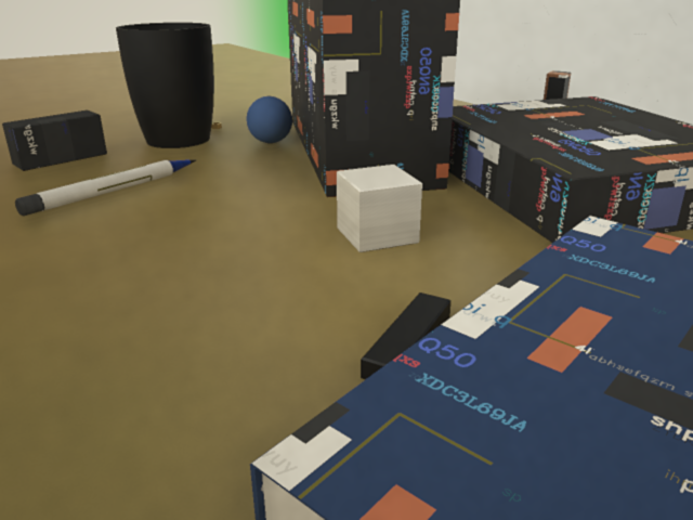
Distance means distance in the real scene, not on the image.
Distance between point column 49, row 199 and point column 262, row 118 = 0.201 m
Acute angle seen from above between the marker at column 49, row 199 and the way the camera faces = 41 degrees
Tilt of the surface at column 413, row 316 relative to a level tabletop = 0 degrees
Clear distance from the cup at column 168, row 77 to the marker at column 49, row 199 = 0.062 m
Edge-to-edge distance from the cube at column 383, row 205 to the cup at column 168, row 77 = 0.232 m
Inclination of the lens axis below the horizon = 26 degrees
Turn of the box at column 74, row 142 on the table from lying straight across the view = 43 degrees
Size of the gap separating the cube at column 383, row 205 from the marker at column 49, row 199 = 0.170 m
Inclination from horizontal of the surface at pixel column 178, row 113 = 82 degrees
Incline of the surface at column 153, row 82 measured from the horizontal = 86 degrees
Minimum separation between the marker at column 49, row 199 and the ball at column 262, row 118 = 0.073 m
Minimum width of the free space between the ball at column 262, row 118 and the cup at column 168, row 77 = 0.034 m
